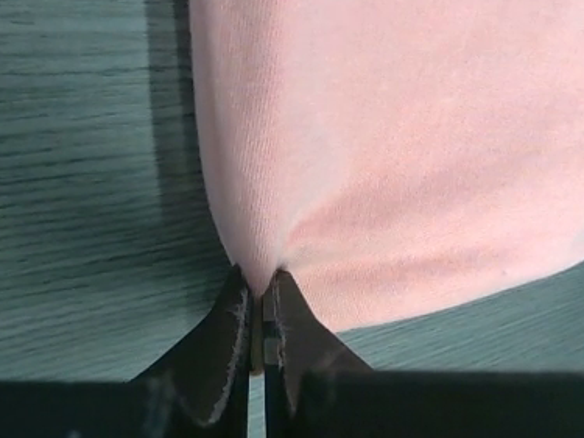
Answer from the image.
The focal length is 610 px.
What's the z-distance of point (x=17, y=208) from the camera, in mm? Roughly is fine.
I'd estimate 116 millimeters.
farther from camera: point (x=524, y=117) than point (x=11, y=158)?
Yes.
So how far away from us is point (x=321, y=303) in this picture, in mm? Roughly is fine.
About 156 millimeters.
